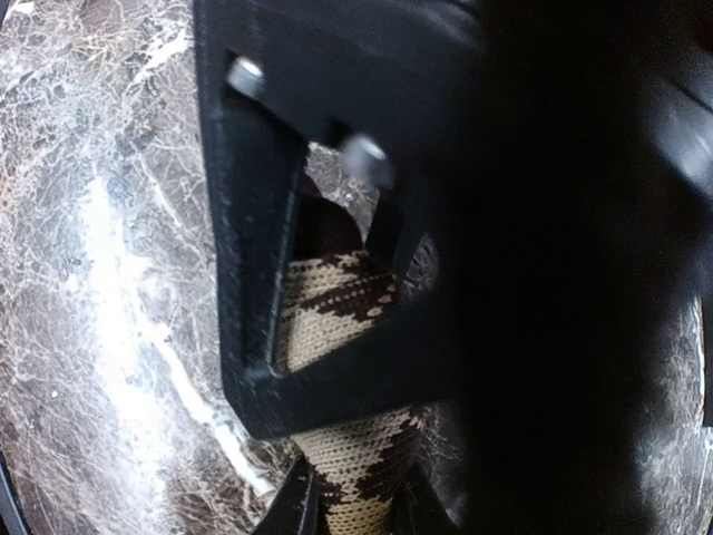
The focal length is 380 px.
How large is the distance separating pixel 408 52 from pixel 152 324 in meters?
0.089

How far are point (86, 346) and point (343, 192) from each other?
8.1 cm

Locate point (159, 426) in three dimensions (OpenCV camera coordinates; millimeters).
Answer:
(-49, 41, 86)

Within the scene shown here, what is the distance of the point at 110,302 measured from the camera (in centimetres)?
8.5

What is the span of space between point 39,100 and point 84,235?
0.047 metres

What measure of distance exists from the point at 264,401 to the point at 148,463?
60 millimetres

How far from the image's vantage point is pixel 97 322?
3.30 inches

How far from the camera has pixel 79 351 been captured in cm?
8.2

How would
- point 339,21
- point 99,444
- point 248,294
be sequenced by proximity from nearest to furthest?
point 339,21 < point 248,294 < point 99,444

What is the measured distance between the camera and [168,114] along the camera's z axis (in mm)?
91

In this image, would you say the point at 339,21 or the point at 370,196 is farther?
the point at 370,196

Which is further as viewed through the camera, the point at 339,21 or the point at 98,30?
the point at 98,30

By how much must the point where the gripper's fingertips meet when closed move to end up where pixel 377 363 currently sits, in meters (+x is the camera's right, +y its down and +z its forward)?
(0.002, -0.020, -0.042)

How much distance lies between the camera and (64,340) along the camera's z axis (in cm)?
8.1

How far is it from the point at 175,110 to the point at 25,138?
49 mm

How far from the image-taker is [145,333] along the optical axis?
0.087 m

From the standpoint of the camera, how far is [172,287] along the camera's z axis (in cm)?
9.0

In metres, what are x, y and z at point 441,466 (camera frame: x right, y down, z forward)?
(0.028, 0.058, 0.100)

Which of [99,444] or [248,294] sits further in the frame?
[99,444]

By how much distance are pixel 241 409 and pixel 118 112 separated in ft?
0.282

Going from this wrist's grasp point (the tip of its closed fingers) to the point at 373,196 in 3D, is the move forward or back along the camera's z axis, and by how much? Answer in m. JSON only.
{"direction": "forward", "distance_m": 0.023}

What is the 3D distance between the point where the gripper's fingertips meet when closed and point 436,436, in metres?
0.037

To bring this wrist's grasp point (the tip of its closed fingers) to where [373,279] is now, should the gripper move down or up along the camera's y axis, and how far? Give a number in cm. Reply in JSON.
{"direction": "up", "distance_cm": 2.8}

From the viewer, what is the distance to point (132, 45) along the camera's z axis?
3.50 inches

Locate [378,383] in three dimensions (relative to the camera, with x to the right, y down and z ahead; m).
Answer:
(0.003, 0.012, 0.039)

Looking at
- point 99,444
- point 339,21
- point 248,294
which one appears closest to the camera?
point 339,21

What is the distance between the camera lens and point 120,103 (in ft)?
0.288
